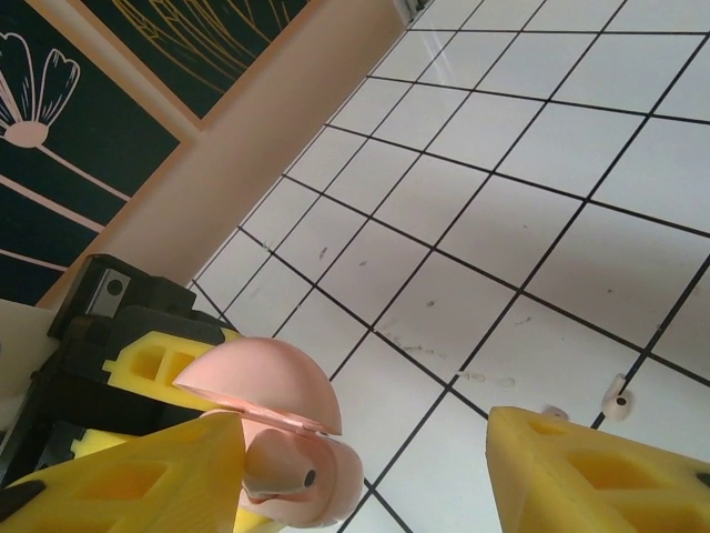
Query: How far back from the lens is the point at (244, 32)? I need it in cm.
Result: Roughly 61.4 centimetres from the viewpoint.
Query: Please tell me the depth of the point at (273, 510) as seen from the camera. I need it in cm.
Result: 10.1 centimetres or so.
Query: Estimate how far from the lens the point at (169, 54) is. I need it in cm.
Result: Close to 56.8 centimetres.
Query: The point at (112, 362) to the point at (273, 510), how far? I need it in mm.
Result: About 72 millimetres, straight-line.
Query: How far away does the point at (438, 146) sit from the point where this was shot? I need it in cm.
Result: I'd say 50.6 centimetres.
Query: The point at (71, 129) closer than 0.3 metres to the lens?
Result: no
